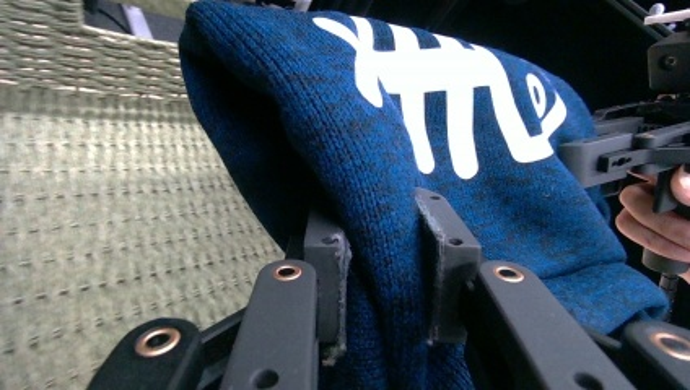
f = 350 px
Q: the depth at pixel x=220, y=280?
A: Around 284 mm.
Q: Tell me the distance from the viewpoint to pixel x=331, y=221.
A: Around 85 mm.
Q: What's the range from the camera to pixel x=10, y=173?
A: Around 253 mm.
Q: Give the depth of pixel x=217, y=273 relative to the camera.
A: Around 286 mm.
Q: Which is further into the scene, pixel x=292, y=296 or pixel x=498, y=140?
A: Pixel x=498, y=140.
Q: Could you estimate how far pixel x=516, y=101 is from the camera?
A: Around 160 mm.
